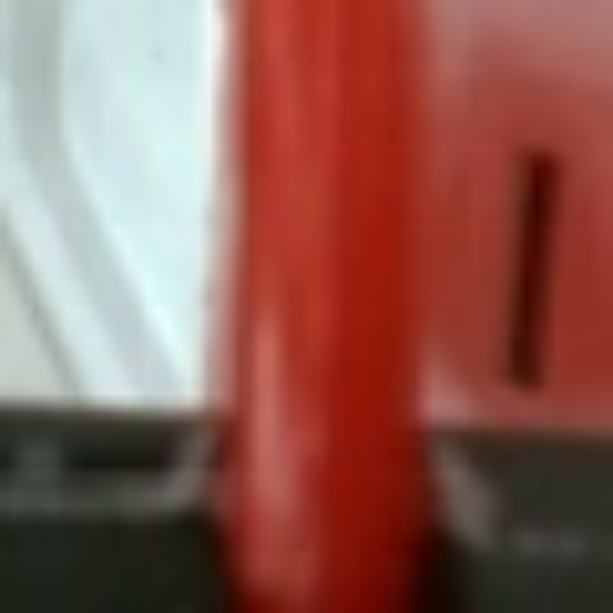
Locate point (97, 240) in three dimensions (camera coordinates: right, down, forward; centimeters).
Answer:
(-2.1, -0.7, 15.2)

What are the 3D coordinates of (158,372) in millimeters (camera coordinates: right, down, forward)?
(-14, 6, 143)

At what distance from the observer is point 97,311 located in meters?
0.147

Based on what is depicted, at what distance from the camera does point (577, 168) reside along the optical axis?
0.311 ft

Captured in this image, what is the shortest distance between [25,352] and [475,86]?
0.061m

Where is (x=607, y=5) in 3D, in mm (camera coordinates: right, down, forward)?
(17, -17, 89)

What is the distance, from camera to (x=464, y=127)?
0.334ft

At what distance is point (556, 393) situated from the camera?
3.95 inches

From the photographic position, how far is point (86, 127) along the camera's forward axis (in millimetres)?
154

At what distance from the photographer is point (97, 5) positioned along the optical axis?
0.487ft

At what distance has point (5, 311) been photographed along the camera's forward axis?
0.481 ft

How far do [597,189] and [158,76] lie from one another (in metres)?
0.056

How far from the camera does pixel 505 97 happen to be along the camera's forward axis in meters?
0.098

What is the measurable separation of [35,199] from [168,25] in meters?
0.028

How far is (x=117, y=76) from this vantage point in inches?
5.76

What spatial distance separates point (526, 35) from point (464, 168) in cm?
1.1
